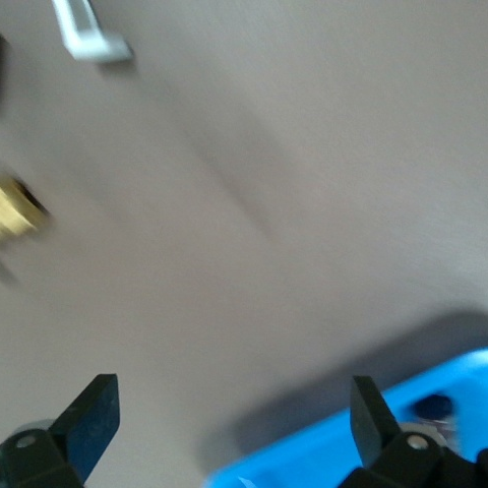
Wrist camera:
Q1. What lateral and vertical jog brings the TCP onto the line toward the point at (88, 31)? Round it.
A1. 9 cm left, 18 cm up.

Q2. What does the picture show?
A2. A slightly blurry view of a pale grey surface with a blue container at the lower right, black gripper fingers along the bottom, and a gold-coloured and a silvery-white object partly in view on the left.

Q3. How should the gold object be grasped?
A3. Gently, by its outer sides.

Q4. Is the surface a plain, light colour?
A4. Yes, it's pale grey.

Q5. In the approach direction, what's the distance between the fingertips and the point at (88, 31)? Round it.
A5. 8 cm.

